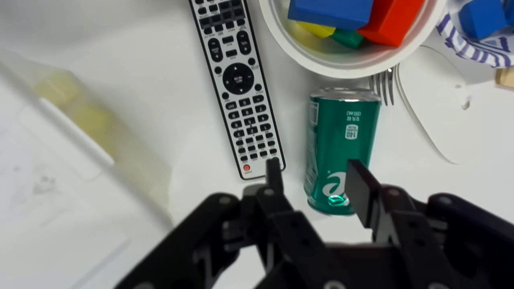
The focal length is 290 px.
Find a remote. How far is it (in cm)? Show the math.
Position in the image: (222, 15)
Endpoints: (215, 91), (264, 77)
Size in the image = sqrt((264 - 215)**2 + (91 - 77)**2) = 51 px
Actual size ~ 4.8 cm
Depth = focal length * actual size / size in the image = 290 * 4.8 / 51 = 27.3 cm
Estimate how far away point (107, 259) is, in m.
0.21
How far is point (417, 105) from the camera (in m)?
0.32
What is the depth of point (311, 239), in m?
0.09
